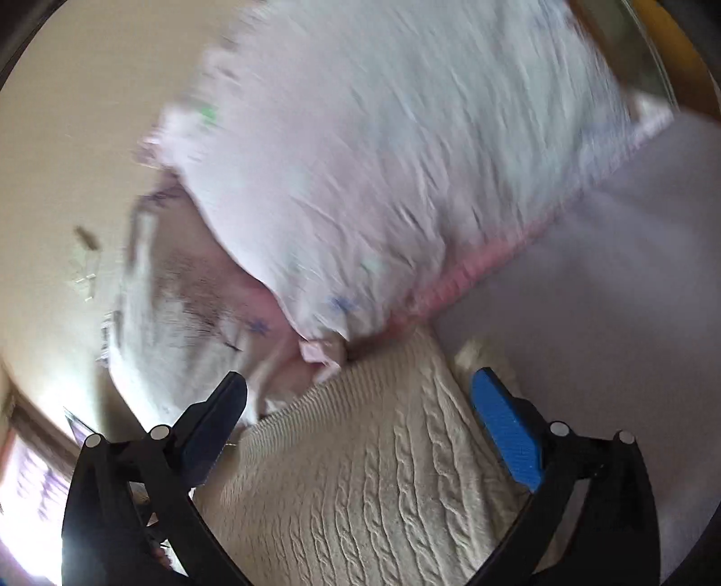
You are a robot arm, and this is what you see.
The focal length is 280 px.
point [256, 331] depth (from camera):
28 cm
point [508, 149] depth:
14 cm
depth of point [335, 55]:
12 cm
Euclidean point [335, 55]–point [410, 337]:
22 cm
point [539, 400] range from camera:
12 cm
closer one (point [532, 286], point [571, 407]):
point [571, 407]
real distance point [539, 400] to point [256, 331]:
26 cm
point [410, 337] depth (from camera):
24 cm
